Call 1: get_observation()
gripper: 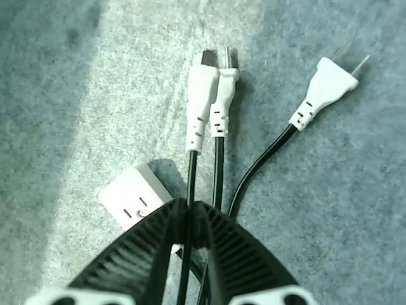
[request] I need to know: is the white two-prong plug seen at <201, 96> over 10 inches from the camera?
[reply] no
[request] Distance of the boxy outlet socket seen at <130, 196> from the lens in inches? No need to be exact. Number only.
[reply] 7
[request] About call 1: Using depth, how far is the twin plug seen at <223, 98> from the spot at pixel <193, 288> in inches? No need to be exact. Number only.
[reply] 5
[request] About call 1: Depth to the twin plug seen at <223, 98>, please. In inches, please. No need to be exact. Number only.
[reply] 7
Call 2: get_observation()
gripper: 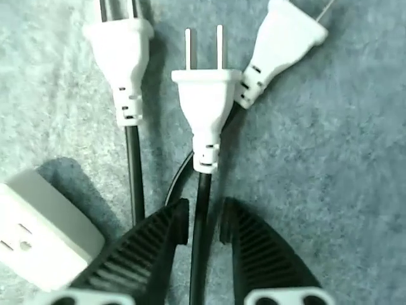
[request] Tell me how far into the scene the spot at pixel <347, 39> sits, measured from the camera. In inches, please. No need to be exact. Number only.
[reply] 5
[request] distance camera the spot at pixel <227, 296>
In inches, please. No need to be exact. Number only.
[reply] 6
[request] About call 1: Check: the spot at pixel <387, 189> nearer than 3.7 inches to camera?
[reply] no
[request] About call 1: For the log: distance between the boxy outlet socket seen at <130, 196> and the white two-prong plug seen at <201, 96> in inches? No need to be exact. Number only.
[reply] 3
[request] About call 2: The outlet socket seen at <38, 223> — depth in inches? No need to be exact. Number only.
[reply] 5
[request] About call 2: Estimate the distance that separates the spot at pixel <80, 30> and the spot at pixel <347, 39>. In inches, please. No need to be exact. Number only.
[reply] 4
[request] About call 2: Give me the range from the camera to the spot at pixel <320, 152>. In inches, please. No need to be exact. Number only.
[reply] 5
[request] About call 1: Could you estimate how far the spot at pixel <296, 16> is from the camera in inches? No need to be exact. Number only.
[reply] 7
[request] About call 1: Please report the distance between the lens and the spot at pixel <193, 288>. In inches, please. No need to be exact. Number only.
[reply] 7
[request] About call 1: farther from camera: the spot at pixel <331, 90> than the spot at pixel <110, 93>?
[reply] no
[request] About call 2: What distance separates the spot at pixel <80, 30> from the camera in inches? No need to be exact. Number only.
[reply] 5
